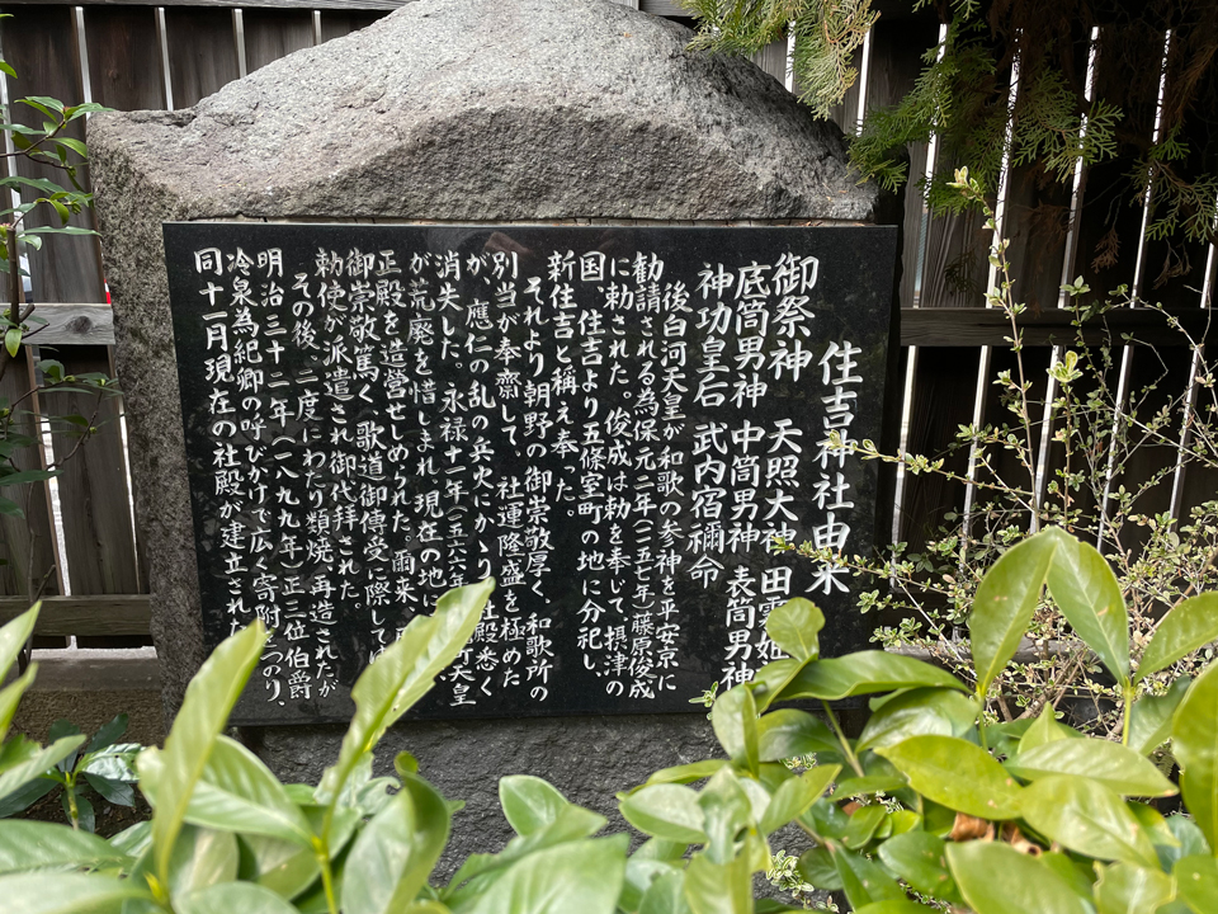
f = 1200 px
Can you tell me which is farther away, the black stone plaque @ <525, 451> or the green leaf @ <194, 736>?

The black stone plaque.

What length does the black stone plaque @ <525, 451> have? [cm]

74.0 cm.

